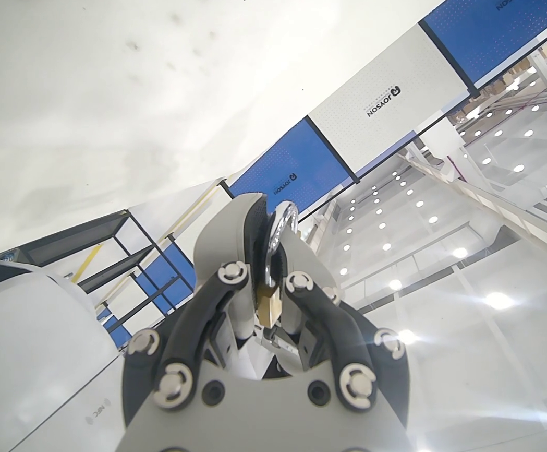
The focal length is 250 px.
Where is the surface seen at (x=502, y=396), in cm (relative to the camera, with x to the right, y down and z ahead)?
(496.5, 369.4, 500.6)

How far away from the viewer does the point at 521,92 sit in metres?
7.60

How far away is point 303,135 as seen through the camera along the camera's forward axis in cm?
314.4

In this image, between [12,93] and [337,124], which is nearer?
[12,93]

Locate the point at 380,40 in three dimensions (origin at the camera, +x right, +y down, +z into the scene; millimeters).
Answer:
(173, -299, 383)

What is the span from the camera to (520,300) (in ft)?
18.57

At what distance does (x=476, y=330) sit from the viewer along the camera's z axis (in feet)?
20.28

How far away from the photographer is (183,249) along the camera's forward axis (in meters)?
4.59

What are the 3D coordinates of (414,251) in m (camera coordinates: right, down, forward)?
(5.053, 0.908, 8.875)

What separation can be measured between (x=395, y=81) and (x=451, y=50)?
1.833 feet

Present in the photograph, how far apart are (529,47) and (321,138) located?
6.951 feet

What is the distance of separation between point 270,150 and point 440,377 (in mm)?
7121

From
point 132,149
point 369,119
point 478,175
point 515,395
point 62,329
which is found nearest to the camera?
point 132,149

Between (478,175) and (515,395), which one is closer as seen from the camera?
(515,395)

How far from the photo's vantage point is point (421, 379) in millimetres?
6527

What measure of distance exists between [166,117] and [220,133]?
118mm

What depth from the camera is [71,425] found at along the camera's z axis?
0.33 meters

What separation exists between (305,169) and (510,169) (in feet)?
26.24

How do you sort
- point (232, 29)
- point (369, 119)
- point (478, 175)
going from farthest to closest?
point (478, 175), point (369, 119), point (232, 29)

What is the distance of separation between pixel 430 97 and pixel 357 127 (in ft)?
2.53

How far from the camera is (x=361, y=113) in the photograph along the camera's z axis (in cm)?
279.3

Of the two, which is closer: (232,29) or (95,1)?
(95,1)

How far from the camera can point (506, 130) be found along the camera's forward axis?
313.74 inches
